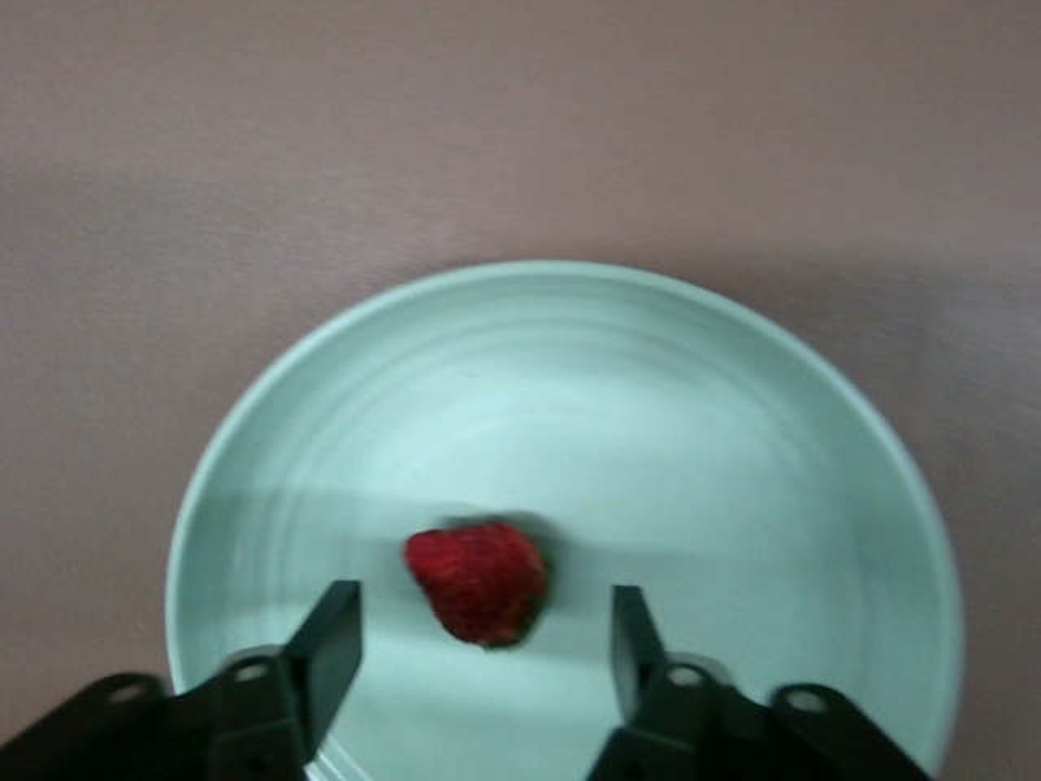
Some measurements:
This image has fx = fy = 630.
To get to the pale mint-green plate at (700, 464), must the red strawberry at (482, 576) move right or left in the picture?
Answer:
right
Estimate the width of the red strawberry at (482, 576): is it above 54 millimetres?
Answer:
Nope
